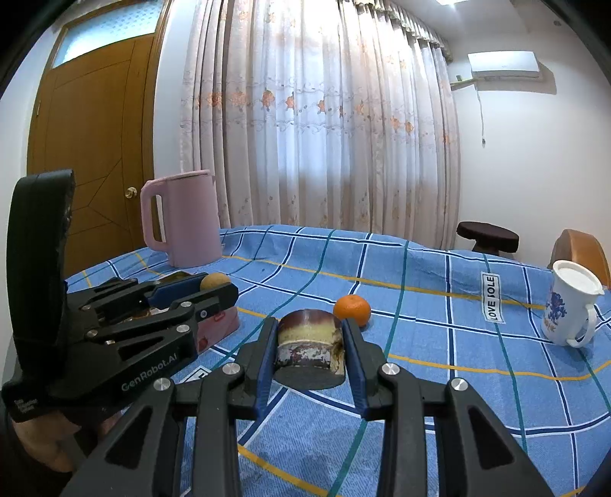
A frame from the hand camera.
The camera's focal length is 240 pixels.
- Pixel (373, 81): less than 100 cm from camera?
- no
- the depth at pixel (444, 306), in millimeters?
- 300 mm
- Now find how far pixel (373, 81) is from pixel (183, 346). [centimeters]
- 177.3 cm
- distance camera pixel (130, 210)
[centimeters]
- 90.1 cm
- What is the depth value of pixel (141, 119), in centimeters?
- 79.0 cm
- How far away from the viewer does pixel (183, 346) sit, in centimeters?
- 9.6 cm
